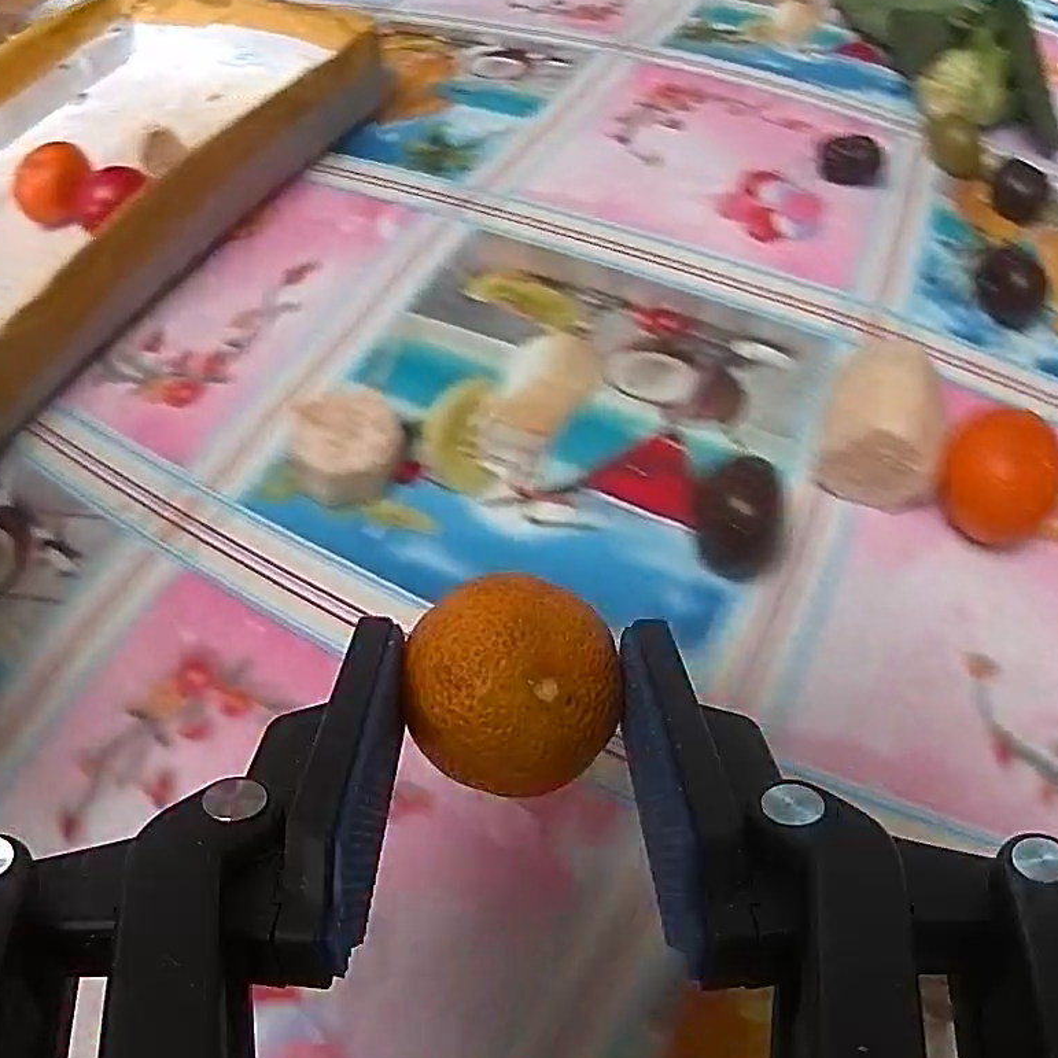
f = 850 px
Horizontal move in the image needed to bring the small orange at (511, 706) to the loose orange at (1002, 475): right.
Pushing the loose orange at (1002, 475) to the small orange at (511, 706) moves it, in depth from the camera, closer
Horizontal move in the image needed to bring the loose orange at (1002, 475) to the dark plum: left.
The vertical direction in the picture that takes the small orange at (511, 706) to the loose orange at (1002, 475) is up.
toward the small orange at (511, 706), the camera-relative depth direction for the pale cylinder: closer
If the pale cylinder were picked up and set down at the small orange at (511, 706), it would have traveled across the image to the left.
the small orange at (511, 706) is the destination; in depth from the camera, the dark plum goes closer
